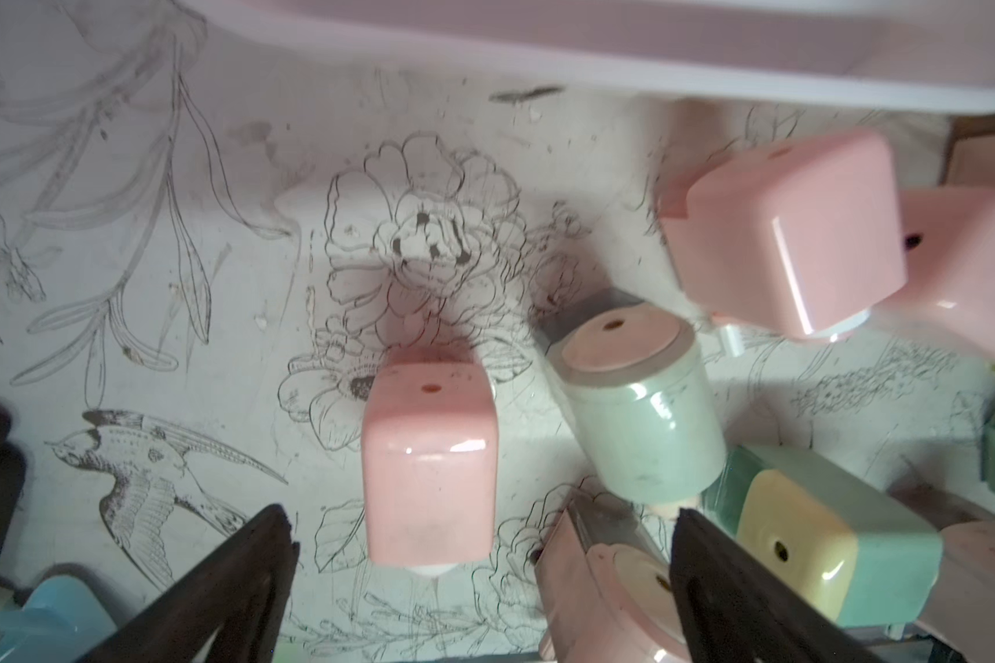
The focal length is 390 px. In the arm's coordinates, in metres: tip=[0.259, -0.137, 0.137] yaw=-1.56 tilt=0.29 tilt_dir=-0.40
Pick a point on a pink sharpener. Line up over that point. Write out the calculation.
Pink sharpener: pixel (430, 468)
Spot straight below the gripper: (465, 418)
Gap right in the image ≈ -0.014 m
Gap up in the image ≈ -0.018 m
Image right, in the arm's axes = (cos(yaw), sin(yaw)) = (cos(-1.56), sin(-1.56)) = (0.011, -1.000)
Image up, in the arm's axes = (-sin(yaw), cos(yaw)) = (1.000, 0.011)
Move = gap right × image right + gap up × image up = -0.014 × (0.011, -1.000) + (-0.018) × (1.000, 0.011) = (-0.018, 0.014) m
Target = tip + move = (0.259, -0.137) + (-0.018, 0.014) = (0.241, -0.123) m
Distance to move = √((-0.018)² + 0.014²) = 0.023 m
Lined up to begin with (within 0.02 m)? 0.023 ≥ 0.02, so no
